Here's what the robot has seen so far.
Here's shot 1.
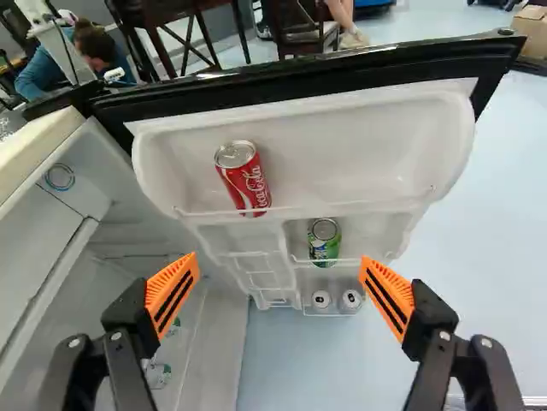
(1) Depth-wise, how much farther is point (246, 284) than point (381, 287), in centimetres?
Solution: 42.2 centimeters
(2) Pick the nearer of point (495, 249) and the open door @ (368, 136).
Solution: The open door @ (368, 136)
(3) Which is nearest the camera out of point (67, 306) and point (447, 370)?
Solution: Point (447, 370)
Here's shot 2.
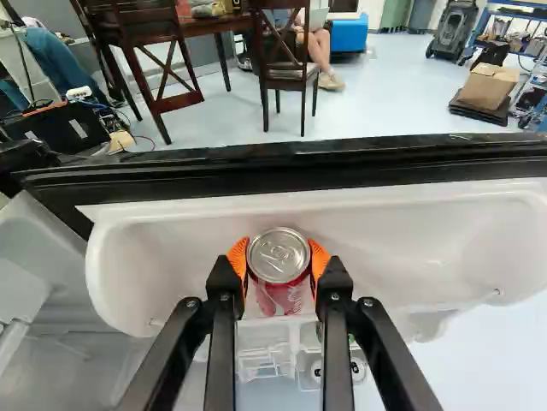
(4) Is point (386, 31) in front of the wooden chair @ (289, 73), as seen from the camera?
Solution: No
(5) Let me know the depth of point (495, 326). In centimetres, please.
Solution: 76.7 centimeters
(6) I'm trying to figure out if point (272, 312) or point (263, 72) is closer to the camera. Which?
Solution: Point (272, 312)
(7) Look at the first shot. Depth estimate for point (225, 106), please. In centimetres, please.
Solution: 23.7 centimeters
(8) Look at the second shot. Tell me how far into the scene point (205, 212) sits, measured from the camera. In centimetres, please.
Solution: 16.2 centimeters
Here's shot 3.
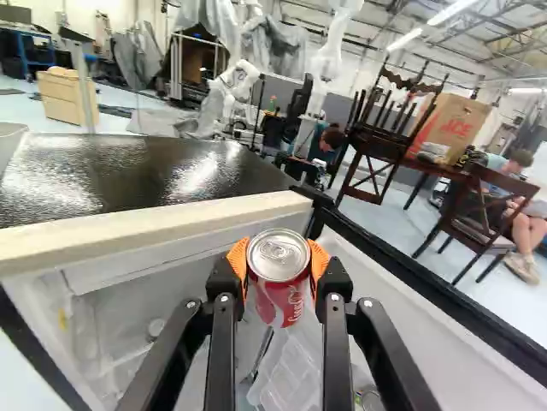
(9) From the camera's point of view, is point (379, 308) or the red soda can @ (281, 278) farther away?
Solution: The red soda can @ (281, 278)
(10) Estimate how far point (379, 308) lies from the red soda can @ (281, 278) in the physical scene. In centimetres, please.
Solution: 6.7 centimeters
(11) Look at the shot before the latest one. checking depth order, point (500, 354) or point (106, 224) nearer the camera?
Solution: Point (106, 224)
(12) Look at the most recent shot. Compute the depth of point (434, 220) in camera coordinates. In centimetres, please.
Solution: 281.1 centimeters
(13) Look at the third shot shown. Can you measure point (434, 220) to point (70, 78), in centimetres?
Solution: 477.1 centimeters
